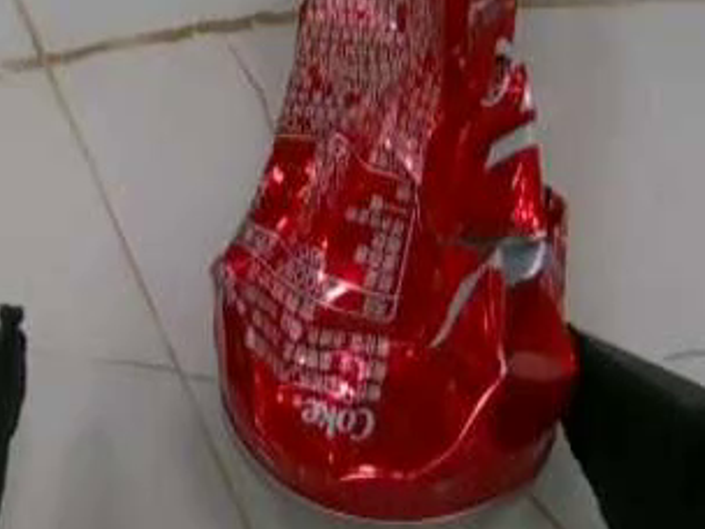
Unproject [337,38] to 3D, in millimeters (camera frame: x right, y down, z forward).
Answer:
(-3, -28, 129)

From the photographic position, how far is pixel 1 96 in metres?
0.172

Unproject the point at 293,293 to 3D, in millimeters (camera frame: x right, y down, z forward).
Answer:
(-9, 3, 114)

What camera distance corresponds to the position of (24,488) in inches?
4.58

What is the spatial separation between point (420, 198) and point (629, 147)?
63 millimetres

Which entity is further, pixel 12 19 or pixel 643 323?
pixel 12 19

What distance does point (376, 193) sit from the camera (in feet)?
0.389

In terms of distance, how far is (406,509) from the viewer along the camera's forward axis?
0.357 feet

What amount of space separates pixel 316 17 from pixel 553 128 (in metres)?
0.058

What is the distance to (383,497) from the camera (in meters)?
0.108

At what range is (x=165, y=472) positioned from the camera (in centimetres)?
11.9

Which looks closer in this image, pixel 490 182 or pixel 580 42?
pixel 490 182

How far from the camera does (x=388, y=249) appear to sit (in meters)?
0.115

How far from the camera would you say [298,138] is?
12.5 centimetres

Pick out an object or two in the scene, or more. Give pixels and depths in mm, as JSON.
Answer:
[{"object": "crumpled red wrapper", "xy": [404, 230], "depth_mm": 116}]

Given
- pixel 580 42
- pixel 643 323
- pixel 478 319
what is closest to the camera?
pixel 478 319

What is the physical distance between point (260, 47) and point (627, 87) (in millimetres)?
79

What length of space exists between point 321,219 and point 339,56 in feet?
0.075
